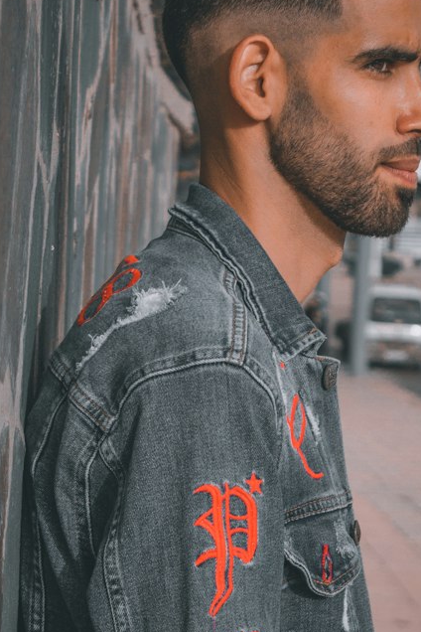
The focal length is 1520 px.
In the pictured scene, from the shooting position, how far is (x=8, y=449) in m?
1.73

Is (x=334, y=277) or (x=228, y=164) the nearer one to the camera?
(x=228, y=164)

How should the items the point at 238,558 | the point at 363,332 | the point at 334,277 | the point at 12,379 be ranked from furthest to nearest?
the point at 334,277 > the point at 363,332 > the point at 12,379 > the point at 238,558

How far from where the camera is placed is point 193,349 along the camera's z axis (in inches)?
62.5

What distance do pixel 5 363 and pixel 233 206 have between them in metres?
0.41

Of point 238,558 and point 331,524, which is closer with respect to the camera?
point 238,558

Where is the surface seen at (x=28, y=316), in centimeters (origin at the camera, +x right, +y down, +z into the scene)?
(-23, 0, 194)

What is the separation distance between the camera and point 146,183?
6900 mm

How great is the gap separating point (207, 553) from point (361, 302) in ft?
94.3

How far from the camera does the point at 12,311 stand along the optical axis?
176 centimetres

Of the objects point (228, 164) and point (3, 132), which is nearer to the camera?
point (3, 132)

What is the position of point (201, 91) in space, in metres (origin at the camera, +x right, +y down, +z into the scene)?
(-0.01, -0.29, 1.98)

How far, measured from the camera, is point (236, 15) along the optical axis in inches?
76.1

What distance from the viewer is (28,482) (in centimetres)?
183

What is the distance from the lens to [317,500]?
1.76 m

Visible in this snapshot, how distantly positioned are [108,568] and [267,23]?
748 millimetres

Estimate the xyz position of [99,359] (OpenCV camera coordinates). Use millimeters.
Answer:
(-120, 47, 1645)

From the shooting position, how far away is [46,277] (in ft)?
7.27

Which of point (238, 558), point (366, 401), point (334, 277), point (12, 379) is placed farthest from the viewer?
point (334, 277)

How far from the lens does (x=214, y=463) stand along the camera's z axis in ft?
4.91

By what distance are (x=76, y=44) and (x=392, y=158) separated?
91cm

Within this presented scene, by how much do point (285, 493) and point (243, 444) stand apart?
22 cm

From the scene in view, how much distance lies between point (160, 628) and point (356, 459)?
15.2 meters
